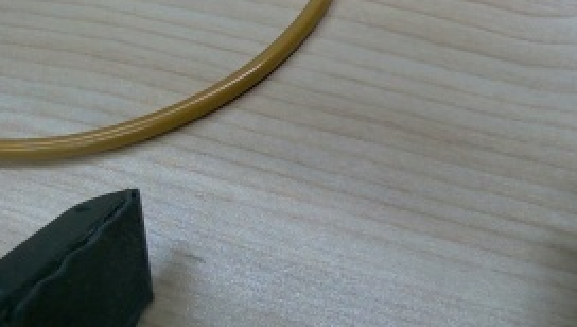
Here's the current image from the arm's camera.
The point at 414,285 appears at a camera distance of 12.5 cm.
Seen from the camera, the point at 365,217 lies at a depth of 13.6 cm.
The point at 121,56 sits 17.2 cm from the camera.
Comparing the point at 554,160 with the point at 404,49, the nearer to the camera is the point at 554,160.
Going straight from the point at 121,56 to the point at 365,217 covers 10.5 cm.
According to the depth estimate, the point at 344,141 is 14.9 cm from the camera.
